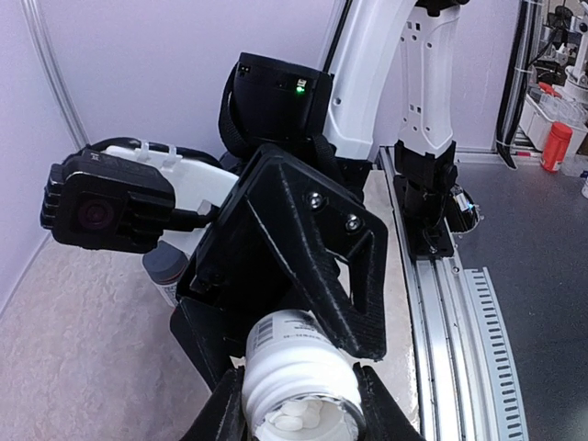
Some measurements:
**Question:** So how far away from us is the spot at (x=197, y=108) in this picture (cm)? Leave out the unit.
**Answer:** 65.0

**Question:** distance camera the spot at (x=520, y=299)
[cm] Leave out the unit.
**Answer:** 37.3

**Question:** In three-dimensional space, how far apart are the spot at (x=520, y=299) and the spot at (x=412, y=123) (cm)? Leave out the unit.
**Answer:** 28.8

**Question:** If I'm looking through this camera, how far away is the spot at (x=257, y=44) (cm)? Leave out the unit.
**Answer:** 54.6

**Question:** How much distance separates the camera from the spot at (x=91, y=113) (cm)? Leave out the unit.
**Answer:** 66.2

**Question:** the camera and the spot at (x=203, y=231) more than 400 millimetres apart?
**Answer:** no

